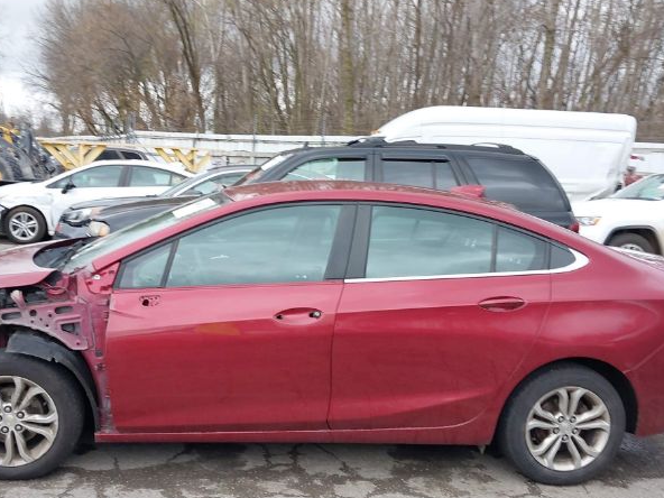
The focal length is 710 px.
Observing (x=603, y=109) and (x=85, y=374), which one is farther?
(x=603, y=109)

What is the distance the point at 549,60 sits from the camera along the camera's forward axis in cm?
2285

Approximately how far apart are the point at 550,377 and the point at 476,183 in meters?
4.09

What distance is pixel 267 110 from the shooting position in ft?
83.0

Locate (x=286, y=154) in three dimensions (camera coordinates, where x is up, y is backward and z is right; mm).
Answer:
(1065, -8028, -517)

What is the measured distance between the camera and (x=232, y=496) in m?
3.65

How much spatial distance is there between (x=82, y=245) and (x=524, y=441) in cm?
298

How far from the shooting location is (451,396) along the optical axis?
3829mm

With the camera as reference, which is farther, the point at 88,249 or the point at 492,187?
the point at 492,187

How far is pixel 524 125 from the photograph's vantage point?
542 inches

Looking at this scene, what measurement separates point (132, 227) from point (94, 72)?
28.8 metres

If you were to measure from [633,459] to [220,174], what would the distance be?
7.18m

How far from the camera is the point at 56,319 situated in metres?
3.63

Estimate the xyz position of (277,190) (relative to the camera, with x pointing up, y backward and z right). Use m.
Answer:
(0.34, -4.09, -0.32)

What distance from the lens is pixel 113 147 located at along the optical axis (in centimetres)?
1875

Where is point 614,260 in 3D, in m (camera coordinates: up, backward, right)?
(-0.07, -4.09, 1.57)

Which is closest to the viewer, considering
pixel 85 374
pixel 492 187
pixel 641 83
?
pixel 85 374

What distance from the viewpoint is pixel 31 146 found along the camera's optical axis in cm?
1868

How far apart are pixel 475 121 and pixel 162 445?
10.7 meters

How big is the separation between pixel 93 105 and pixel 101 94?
110 centimetres

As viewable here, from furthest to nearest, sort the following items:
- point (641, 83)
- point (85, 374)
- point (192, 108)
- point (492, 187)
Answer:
point (192, 108) → point (641, 83) → point (492, 187) → point (85, 374)

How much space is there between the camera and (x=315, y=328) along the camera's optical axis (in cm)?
362

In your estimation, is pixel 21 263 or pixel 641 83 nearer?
pixel 21 263
